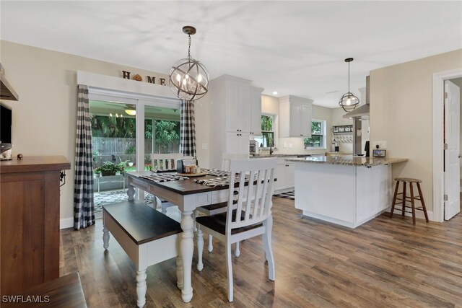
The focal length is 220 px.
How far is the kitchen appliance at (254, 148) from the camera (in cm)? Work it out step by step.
Edge pixels: (254, 139), (254, 154)
True span ≈ 37.1 cm
Span in the image = 154 − 139 = 15 px
Distance from the camera = focal length × true span ÷ span in the image = 220 × 37.1 ÷ 15 = 544.1 cm
